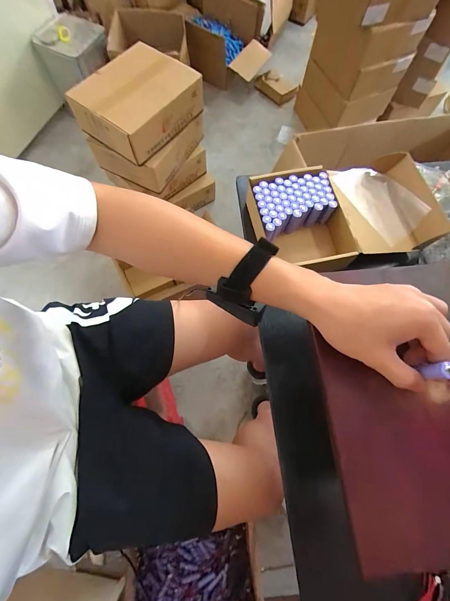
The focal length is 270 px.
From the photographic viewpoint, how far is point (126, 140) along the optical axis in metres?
0.826

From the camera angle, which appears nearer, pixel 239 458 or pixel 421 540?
pixel 421 540

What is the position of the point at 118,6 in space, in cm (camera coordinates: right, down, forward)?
(-52.1, -143.9, 134.0)

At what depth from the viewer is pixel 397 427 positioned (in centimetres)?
26.3

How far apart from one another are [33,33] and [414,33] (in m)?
1.519

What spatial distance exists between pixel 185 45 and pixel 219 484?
5.803 ft

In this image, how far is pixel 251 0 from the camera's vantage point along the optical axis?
54.31 inches

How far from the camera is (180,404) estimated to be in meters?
1.007

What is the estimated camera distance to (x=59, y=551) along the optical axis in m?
0.371

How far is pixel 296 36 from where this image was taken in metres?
1.692

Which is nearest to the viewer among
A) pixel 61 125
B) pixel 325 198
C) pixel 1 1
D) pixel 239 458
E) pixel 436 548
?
pixel 436 548

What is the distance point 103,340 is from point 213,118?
4.358 ft

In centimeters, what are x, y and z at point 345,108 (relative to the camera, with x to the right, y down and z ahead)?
(55.7, -88.4, 126.3)

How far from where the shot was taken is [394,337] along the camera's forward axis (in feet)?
0.759

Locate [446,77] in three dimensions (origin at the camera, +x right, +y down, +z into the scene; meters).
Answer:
(1.357, -1.361, 1.673)

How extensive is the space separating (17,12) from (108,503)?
5.702 ft

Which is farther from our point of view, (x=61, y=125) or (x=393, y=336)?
(x=61, y=125)

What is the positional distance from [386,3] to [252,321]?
4.199 ft

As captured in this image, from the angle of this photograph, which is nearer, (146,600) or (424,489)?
(424,489)

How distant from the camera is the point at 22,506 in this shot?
0.313 metres

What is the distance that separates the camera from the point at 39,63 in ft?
3.859

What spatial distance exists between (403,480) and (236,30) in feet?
6.928

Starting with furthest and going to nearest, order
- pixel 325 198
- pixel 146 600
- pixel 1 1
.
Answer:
pixel 1 1, pixel 146 600, pixel 325 198
